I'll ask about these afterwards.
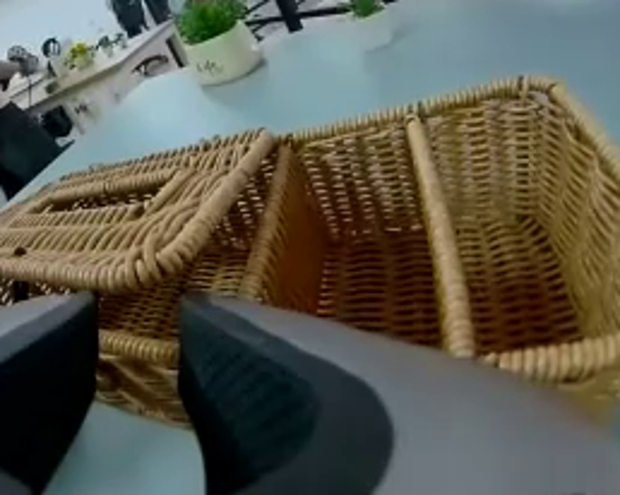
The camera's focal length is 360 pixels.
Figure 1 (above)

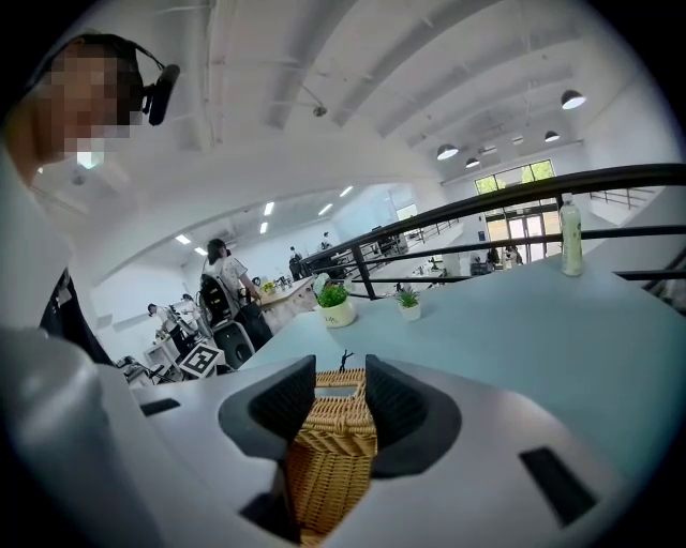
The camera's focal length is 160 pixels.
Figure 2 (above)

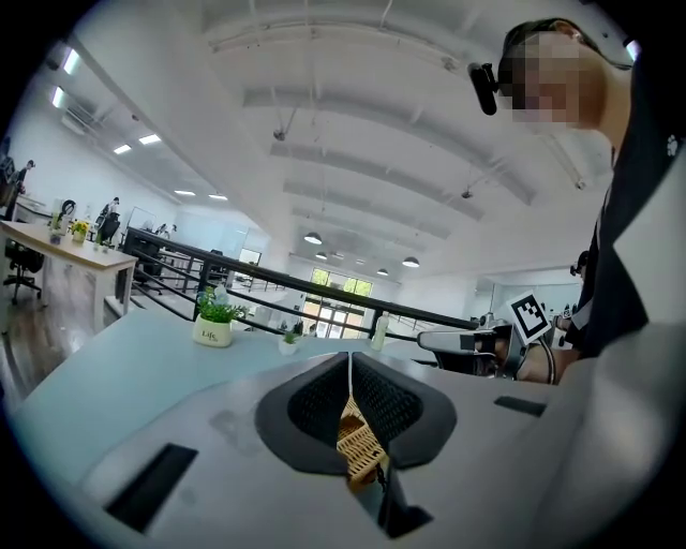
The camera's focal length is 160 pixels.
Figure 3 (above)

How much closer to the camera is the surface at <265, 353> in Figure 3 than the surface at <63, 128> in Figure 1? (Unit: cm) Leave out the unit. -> 197.9
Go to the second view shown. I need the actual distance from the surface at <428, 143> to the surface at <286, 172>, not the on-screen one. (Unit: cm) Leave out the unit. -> 443.3
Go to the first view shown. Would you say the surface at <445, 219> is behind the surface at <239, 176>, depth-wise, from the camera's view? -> no
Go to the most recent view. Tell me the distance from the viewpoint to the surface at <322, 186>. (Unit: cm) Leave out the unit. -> 442.0
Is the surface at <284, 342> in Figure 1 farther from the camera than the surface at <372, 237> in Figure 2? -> no
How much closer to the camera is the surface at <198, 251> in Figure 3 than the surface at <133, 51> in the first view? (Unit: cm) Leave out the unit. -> 27.6
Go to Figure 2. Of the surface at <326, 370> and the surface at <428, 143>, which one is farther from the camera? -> surface at <428, 143>
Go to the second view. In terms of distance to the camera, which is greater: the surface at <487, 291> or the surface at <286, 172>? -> surface at <286, 172>
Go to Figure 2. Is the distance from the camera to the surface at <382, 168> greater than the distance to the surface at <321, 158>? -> yes
